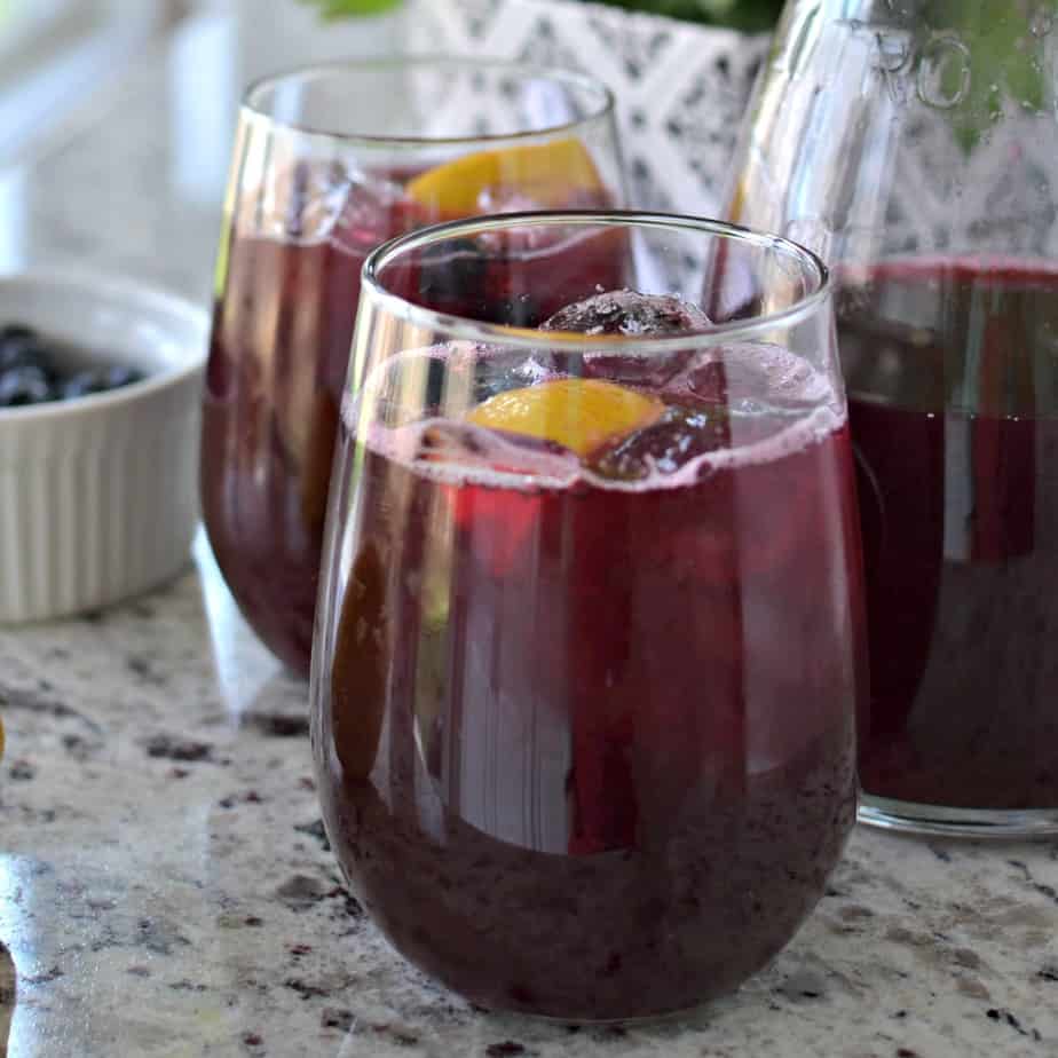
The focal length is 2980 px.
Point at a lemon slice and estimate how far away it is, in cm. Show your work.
Position in the image: (508, 176)
Edges: (405, 190), (593, 165)
Size in pixels = √((593 − 405)² + (190 − 165)²) = 190 px
Real size ≈ 3.6 cm
Depth = focal length × real size / size in pixels = 2980 × 3.6 / 190 = 56.5 cm
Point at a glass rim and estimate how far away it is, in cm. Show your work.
Position in the image: (577, 337)
Edges: (361, 278), (828, 282)
Size in pixels = √((828 − 361)² + (282 − 278)²) = 467 px
Real size ≈ 7.2 cm
Depth = focal length × real size / size in pixels = 2980 × 7.2 / 467 = 45.9 cm
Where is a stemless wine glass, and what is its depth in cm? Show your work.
Position in the image: (591, 607)
Edges: (579, 1013), (597, 212)
Size in pixels = √((597 − 579)² + (1013 − 212)²) = 801 px
Real size ≈ 12.3 cm
Depth = focal length × real size / size in pixels = 2980 × 12.3 / 801 = 45.8 cm
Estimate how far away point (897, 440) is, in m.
0.51
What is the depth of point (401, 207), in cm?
56.2
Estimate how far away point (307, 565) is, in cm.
57.6
